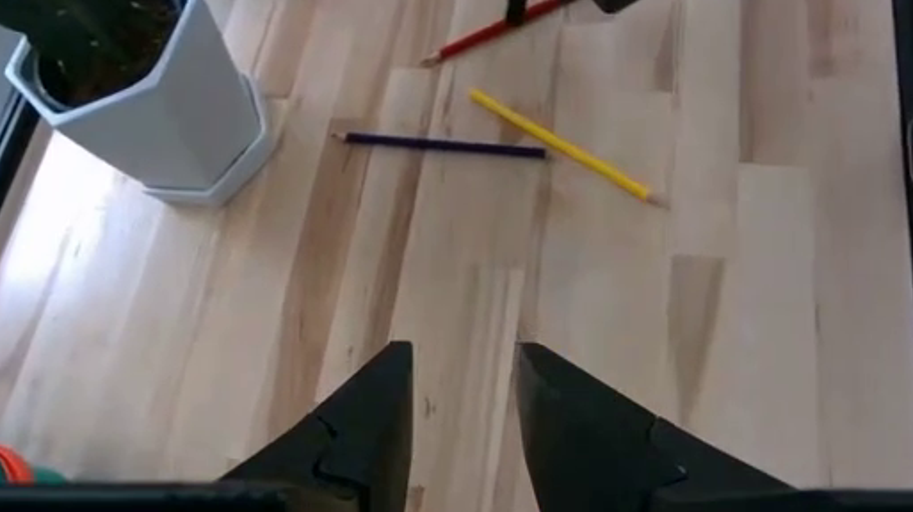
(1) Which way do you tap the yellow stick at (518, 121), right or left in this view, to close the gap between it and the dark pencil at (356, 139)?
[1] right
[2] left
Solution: [2] left
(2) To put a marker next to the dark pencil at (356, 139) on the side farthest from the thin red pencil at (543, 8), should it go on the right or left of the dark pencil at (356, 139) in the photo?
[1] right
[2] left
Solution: [2] left
